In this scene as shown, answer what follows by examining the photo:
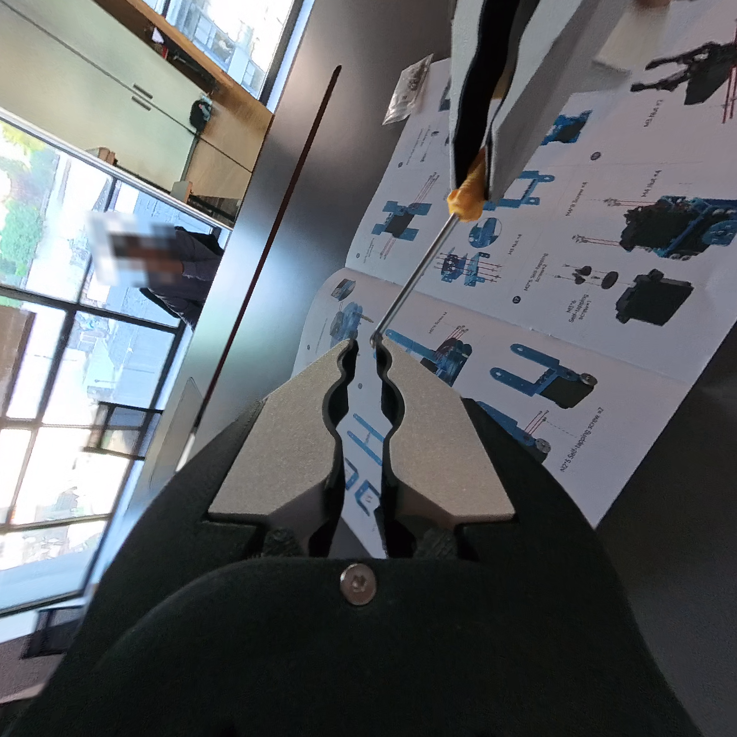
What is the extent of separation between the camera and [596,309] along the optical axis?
0.175 metres

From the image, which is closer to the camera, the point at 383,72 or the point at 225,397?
the point at 383,72

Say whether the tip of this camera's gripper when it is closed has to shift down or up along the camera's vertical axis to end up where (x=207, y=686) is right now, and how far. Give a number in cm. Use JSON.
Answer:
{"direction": "down", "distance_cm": 5.6}

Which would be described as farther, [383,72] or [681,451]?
[383,72]

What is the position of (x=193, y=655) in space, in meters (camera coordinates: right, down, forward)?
(-0.024, 0.040, 0.043)

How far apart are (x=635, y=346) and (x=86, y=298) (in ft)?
12.398

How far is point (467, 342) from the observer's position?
213mm

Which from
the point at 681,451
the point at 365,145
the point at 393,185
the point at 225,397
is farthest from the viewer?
the point at 225,397

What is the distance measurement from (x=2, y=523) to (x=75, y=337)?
2.078 meters

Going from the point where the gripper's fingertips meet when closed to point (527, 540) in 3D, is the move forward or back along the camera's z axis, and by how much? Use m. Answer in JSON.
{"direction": "back", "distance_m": 0.093}

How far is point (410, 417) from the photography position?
0.290 feet

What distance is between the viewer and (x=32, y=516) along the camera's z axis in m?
3.223

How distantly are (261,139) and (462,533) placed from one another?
320.2cm

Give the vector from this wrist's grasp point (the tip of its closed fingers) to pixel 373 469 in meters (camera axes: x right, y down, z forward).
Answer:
(0.005, 0.098, 0.104)

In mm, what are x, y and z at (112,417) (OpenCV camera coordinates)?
(-1903, 364, 2300)

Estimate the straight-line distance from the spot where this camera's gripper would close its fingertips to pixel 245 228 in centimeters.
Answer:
49.9

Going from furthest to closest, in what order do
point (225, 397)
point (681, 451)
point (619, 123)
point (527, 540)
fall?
point (225, 397) → point (619, 123) → point (681, 451) → point (527, 540)

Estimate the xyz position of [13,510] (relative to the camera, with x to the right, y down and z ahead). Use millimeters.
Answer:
(-3555, 1419, 3094)

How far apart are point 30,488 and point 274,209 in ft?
14.519

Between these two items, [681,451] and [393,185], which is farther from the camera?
[393,185]

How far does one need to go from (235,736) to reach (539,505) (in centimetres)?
6.1

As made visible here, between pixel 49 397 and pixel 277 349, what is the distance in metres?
3.819

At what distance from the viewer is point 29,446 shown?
295.8 centimetres

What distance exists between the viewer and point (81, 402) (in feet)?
10.082

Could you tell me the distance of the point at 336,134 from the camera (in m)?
0.397

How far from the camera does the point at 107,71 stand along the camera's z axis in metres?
2.664

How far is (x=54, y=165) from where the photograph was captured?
2.342 meters
